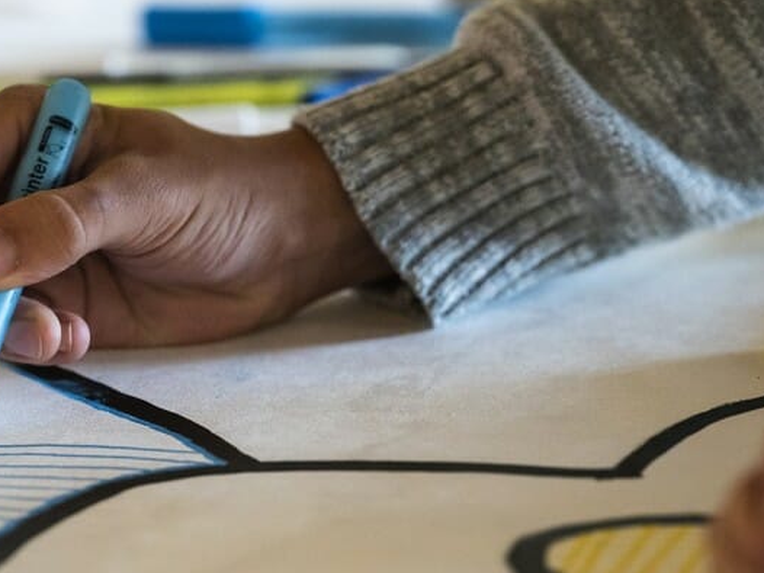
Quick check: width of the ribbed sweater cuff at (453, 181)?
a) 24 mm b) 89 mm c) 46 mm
b) 89 mm
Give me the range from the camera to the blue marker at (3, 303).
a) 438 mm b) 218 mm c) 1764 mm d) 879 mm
d) 879 mm
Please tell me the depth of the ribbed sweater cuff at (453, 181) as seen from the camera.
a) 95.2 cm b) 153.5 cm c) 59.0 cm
a) 95.2 cm
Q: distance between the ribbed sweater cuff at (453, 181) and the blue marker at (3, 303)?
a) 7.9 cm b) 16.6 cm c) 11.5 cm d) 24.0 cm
b) 16.6 cm
